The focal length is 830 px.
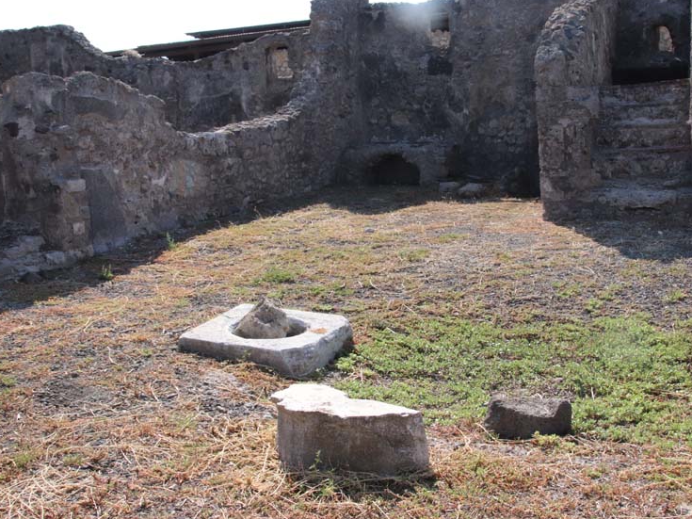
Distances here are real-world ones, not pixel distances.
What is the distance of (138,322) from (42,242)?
2284 mm

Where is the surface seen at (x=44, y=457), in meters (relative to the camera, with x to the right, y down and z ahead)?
(-1.45, 0.95, 4.00)

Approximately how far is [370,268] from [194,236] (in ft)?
8.70

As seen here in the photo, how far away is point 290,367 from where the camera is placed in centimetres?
516

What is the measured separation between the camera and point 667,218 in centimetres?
852

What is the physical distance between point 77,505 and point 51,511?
0.11 meters

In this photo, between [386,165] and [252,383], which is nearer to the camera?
[252,383]

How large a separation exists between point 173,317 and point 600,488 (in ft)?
11.6

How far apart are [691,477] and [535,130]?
9657mm

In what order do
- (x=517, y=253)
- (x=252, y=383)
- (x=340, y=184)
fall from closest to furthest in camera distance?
(x=252, y=383) → (x=517, y=253) → (x=340, y=184)

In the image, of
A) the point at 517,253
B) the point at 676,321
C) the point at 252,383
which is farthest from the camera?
the point at 517,253

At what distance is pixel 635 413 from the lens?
4.58 m

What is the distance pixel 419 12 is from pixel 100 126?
23.0ft

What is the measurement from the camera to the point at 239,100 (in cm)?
1503

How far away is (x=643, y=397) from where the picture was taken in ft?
15.7

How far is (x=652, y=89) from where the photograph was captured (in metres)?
10.2

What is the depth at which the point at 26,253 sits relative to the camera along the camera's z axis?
300 inches

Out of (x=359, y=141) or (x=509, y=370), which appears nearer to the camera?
(x=509, y=370)

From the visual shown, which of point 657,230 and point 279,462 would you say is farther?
point 657,230

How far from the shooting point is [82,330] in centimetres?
588

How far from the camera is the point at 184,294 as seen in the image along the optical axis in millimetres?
6881

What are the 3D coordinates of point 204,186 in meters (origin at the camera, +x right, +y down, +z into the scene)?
(-1.73, -0.89, 10.12)

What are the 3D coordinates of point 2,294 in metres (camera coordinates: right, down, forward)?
(-2.83, 0.29, 6.84)
